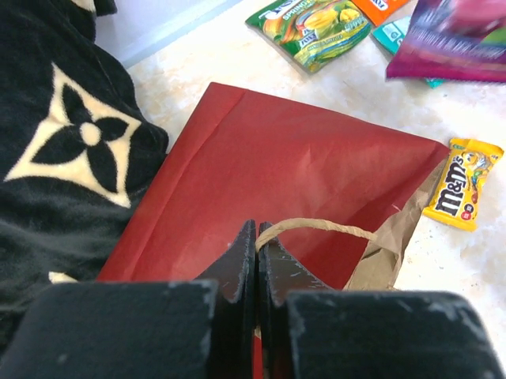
<question>If a radar at the camera scanned the scene, which of the green packet located at column 317, row 31 or the purple packet located at column 454, row 41 would give the longer echo delay?</question>
<answer>the green packet</answer>
<question>Put a dot at the midpoint of the green packet located at column 317, row 31 and the purple packet located at column 454, row 41: is the purple packet located at column 454, row 41 to the dot's right or left?</question>
<answer>right</answer>
<question>Pick the item nearer the photo's right edge: the green packet located at column 317, row 31 or the purple packet located at column 454, row 41?</question>
<answer>the purple packet</answer>
<question>Suppose you list the objects from nearest to farthest relative to the camera. Is the green packet located at column 317, row 31 listed later than the purple packet located at column 454, row 41?</question>
<answer>yes</answer>
